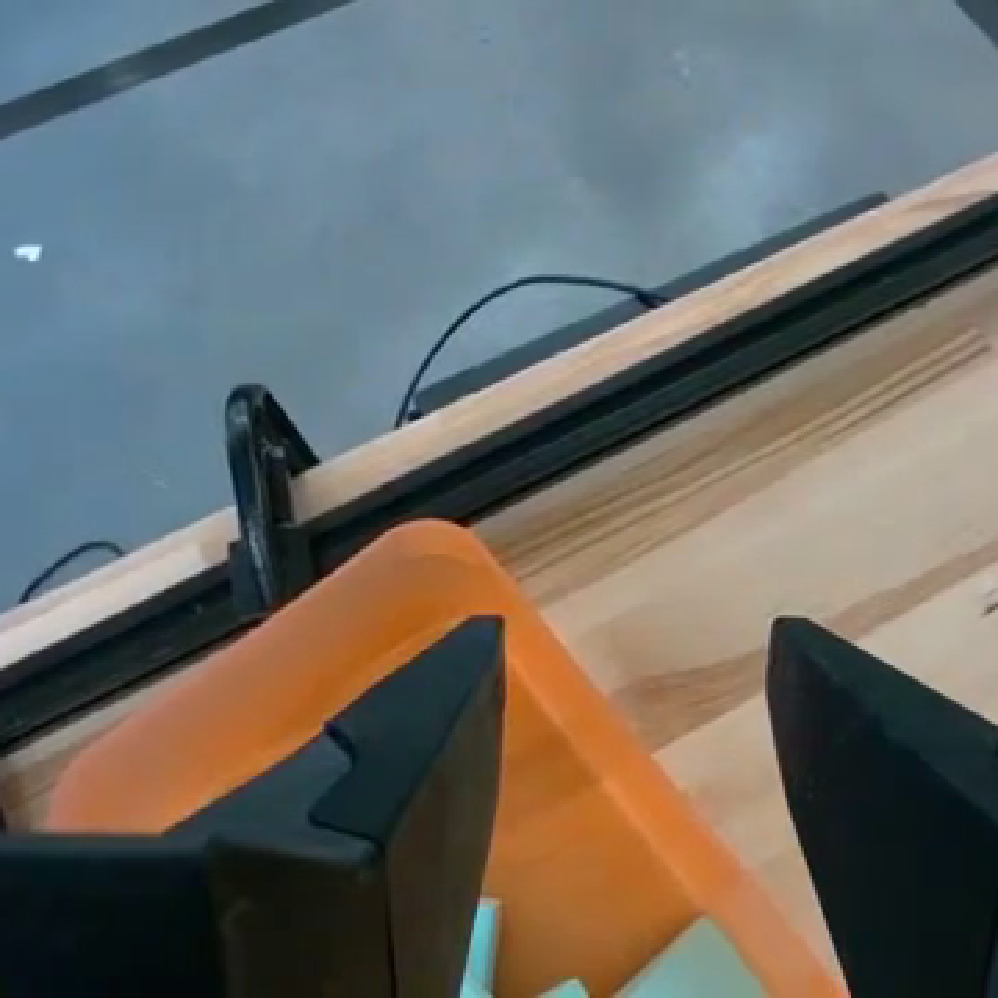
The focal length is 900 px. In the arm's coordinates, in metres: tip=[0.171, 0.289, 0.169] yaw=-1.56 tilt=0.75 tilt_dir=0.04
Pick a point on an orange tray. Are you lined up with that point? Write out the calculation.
Orange tray: pixel (614, 869)
Going straight down, the gripper lands at: (621, 798)
Offset right in the picture ≈ -0.003 m
Offset up in the picture ≈ -0.020 m
Picture right, in the arm's axes = (cos(yaw), sin(yaw)) = (cos(-1.56), sin(-1.56)) = (0.011, -1.000)
Picture up, in the arm's axes = (-sin(yaw), cos(yaw)) = (1.000, 0.011)
Move = offset right · picture right + offset up · picture up = -0.003 · (0.011, -1.000) + (-0.020) · (1.000, 0.011) = (-0.020, 0.003) m
Target = tip + move = (0.171, 0.289) + (-0.020, 0.003) = (0.151, 0.292) m
Length of the move = √((-0.020)² + 0.003²) = 0.02022 m
Lined up (within 0.02 m)? 0.02022 ≥ 0.02, so no
